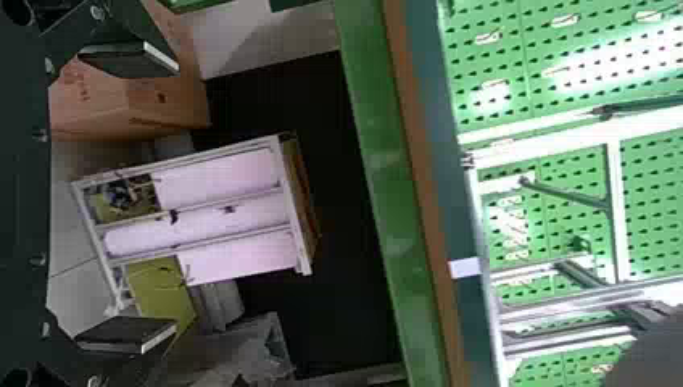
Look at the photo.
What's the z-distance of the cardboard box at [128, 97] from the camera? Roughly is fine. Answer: 71 cm
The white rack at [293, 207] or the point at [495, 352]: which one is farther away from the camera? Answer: The white rack at [293, 207]
